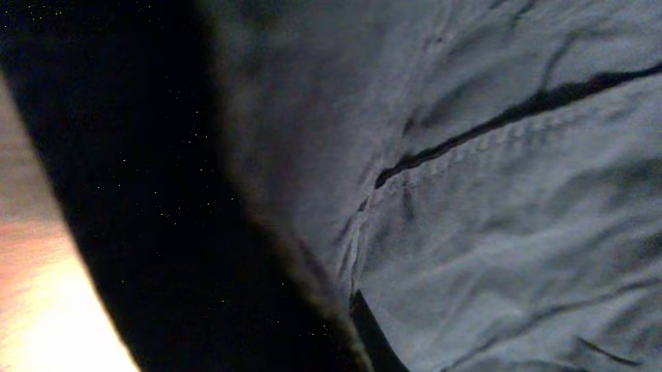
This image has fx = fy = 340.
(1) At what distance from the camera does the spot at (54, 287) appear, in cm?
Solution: Approximately 15.4 cm.
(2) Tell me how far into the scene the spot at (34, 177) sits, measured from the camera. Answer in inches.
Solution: Approximately 5.0 in.
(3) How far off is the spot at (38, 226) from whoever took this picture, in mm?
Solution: Approximately 139 mm.
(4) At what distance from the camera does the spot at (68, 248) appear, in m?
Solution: Approximately 0.146 m.
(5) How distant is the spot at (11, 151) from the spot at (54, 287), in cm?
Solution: Approximately 6.9 cm.
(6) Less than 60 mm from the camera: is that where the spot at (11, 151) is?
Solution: No.
